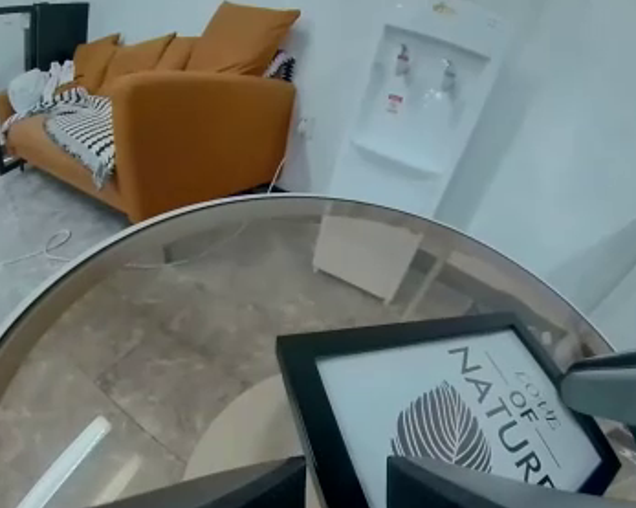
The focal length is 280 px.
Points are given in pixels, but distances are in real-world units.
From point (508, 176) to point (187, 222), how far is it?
0.99 metres

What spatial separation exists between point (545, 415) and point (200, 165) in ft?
3.16

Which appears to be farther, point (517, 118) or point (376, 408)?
point (517, 118)

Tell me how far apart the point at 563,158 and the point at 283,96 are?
994 millimetres

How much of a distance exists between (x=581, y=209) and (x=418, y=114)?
26.21 inches

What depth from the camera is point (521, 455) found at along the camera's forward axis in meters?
0.10

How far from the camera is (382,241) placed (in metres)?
0.35

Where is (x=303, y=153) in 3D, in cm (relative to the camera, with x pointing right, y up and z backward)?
(-6.4, 42.8, -118.6)

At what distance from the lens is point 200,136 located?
0.80 m

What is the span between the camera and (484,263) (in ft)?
1.13

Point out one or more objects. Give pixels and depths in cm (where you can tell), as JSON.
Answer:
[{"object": "orange sofa", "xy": [186, 112], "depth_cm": 71.8}, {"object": "water dispenser", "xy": [440, 68]}]

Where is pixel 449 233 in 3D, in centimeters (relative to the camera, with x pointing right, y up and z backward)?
(17.6, 3.3, -35.4)

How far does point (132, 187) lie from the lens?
682mm

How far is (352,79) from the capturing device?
96.6 cm

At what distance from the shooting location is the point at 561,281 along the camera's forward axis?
83.9cm

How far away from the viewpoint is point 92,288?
0.18 meters

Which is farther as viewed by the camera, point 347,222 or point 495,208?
point 495,208

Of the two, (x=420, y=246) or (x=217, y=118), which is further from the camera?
(x=217, y=118)
